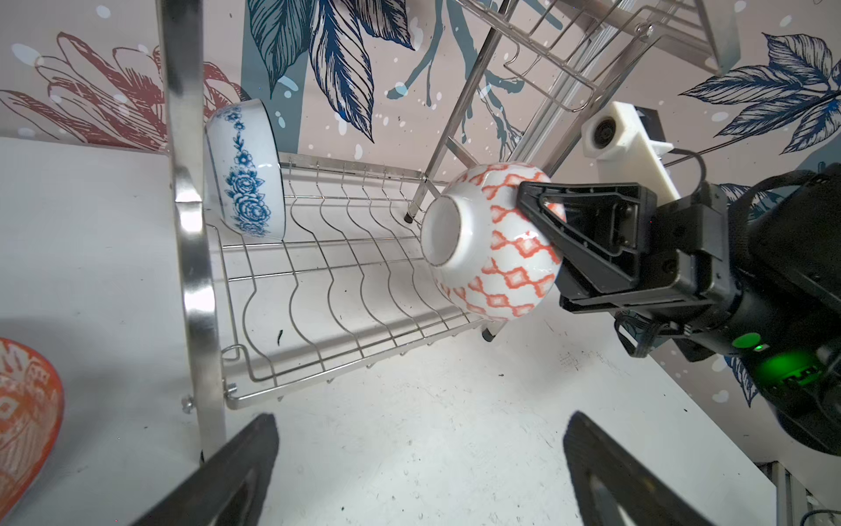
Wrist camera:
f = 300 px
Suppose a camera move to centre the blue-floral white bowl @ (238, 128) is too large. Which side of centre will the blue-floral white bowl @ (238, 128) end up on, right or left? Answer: right
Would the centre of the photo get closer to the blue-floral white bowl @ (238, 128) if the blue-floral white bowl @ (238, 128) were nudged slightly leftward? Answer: no
